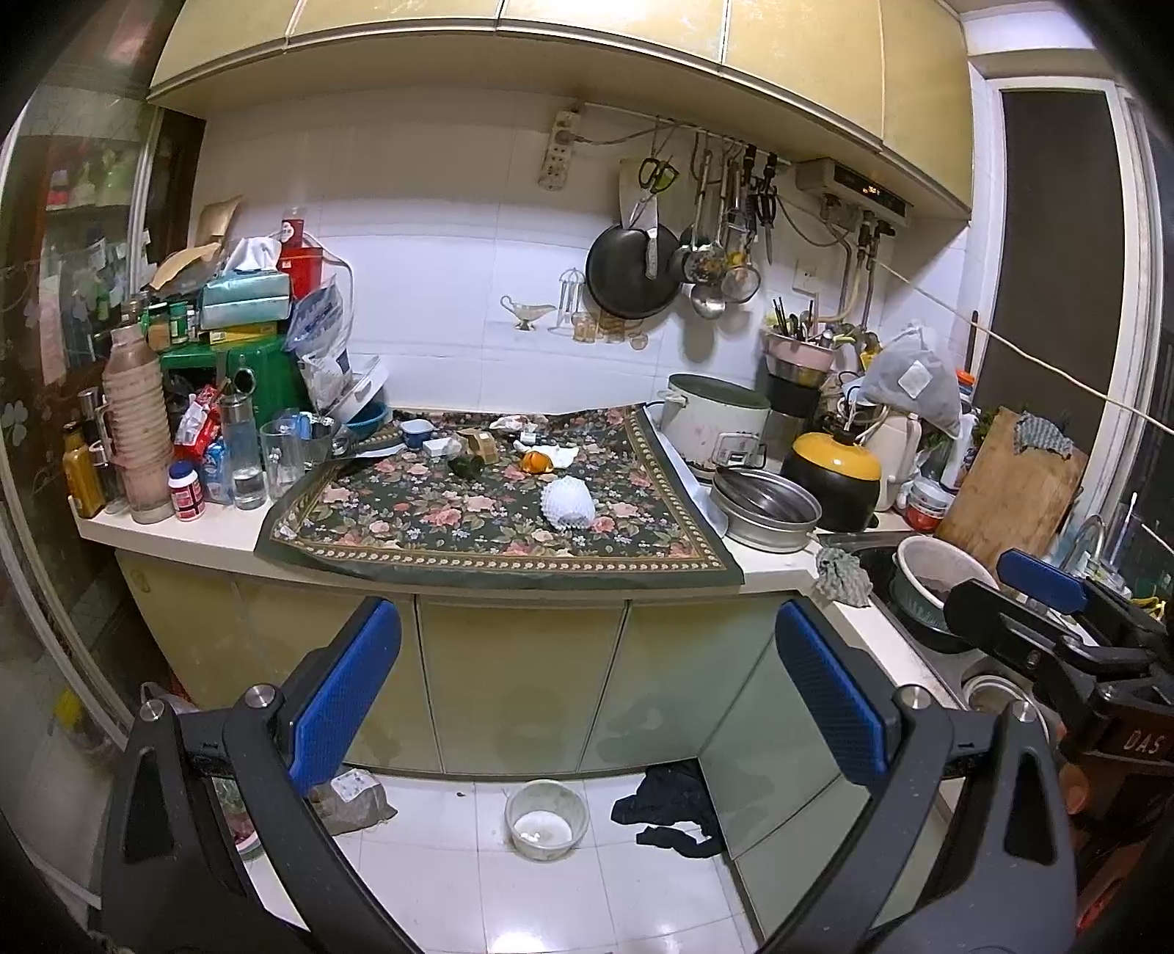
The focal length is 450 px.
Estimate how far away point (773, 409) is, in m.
1.051
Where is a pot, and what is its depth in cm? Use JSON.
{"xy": [829, 470], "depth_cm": 83.5}
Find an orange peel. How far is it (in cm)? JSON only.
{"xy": [537, 461], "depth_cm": 88.3}
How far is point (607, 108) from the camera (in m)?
0.761
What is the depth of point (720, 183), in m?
0.835
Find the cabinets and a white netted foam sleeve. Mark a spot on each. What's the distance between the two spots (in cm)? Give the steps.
Cabinets: at (513, 674), depth ≈ 72.5 cm
White netted foam sleeve: at (566, 501), depth ≈ 72.4 cm
Offset across the image ≈ 32.2 cm
Depth offset = 72.5 − 72.4 = 0.1 cm
Straight-line distance = √(offset across the image² + depth offset²) = √(32.2² + 0.1²) = 32.2 cm
